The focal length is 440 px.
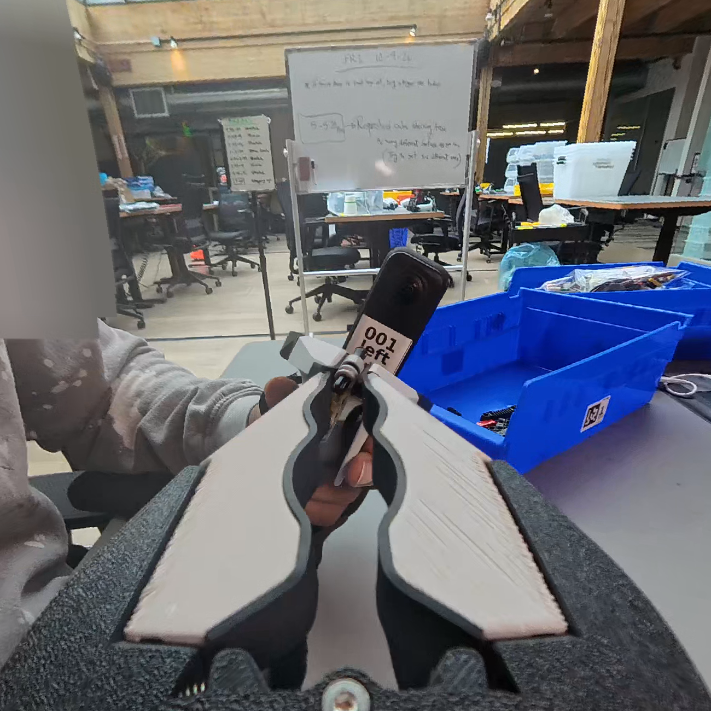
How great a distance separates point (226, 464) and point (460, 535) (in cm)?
5.1

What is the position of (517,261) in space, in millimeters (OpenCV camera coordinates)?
(905, -500, 2601)

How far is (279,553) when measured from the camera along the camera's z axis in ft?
0.231

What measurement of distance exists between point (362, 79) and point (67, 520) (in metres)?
2.456

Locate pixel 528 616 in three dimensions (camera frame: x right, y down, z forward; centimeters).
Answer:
(2.6, 3.9, 6.1)

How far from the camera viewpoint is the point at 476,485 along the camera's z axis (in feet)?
0.287

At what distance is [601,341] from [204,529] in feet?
1.897

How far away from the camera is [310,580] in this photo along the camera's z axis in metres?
0.071

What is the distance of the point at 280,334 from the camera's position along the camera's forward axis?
333.5 cm

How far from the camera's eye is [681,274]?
26.49 inches

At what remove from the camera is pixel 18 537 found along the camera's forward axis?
260 mm

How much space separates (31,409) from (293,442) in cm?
34.6

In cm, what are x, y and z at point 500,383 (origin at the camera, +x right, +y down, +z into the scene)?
(18.9, 4.2, 58.0)

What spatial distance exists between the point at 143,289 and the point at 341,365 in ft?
16.460

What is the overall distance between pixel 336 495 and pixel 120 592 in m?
0.191

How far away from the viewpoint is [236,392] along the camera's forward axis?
374 millimetres

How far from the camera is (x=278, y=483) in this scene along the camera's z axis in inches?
3.42

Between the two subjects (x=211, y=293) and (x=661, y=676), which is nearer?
(x=661, y=676)

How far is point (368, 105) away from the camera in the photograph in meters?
2.373
